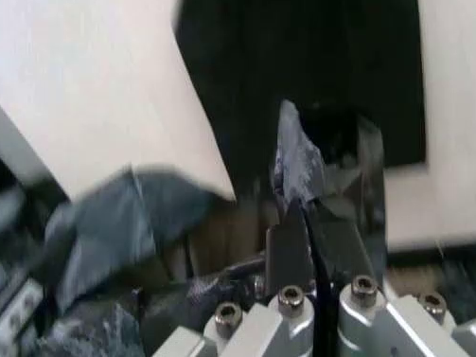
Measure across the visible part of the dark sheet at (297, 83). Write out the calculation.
Real size ≈ 31.2 cm
Edge pixels: (195, 88), (422, 77)
Size in pixels = √((422 − 195)² + (88 − 77)²) = 227 px
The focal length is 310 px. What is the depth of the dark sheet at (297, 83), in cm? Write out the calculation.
Distance from the camera = focal length × real size ÷ size in pixels = 310 × 31.2 ÷ 227 = 42.6 cm
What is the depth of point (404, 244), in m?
0.556
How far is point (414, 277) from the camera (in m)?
0.574
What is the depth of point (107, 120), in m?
0.571
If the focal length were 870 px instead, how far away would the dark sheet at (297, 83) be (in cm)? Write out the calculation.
Distance from the camera = focal length × real size ÷ size in pixels = 870 × 31.2 ÷ 227 = 119.6 cm
